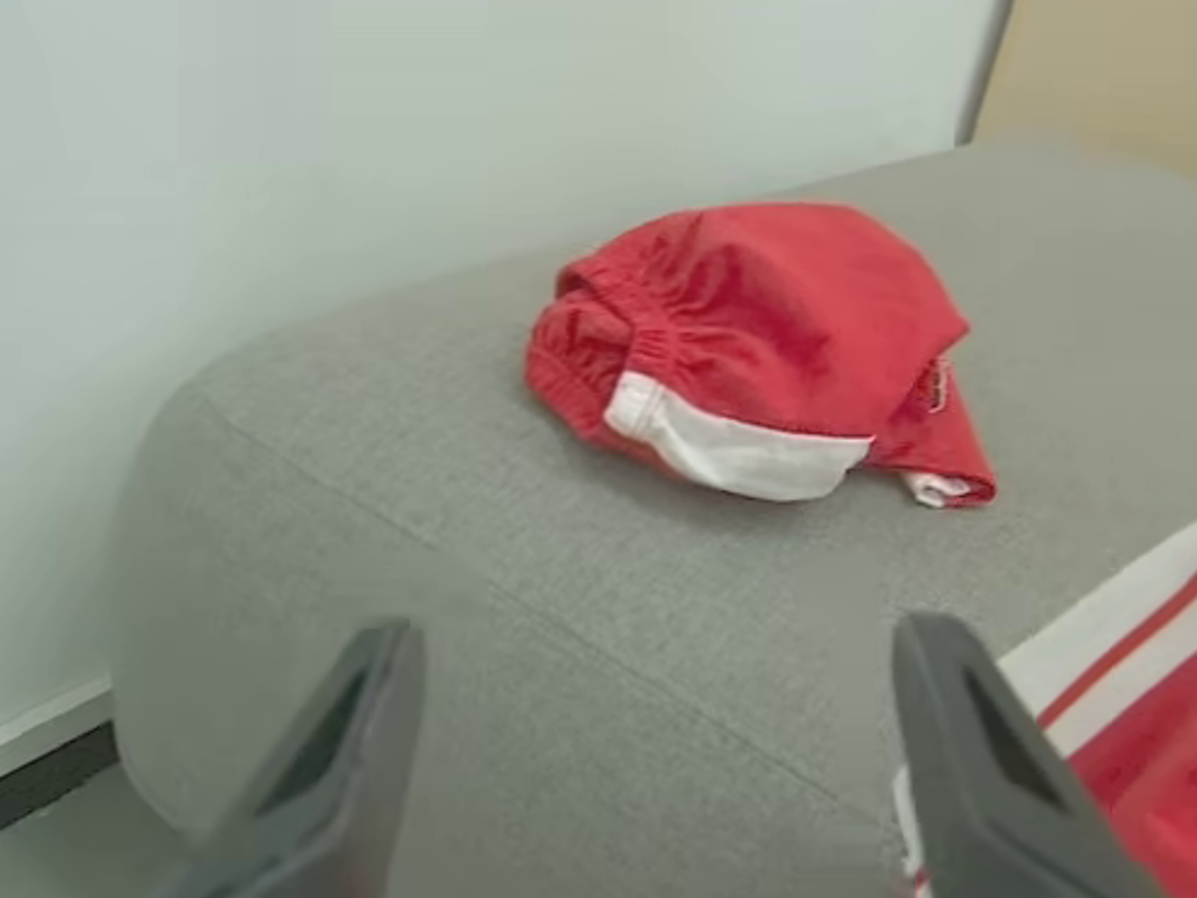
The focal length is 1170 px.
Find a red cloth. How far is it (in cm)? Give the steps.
Position in the image: (746, 331)
Edge pixels: (533, 340), (945, 358)
Span in pixels = sqrt((945 - 533)^2 + (358 - 340)^2) = 412 px
Physical span: about 18.0 cm
Distance = focal length * physical span / span in pixels = 1170 * 18.0 / 412 = 51.1 cm
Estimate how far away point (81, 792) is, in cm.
74.0
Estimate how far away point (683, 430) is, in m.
0.474
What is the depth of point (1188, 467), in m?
0.572
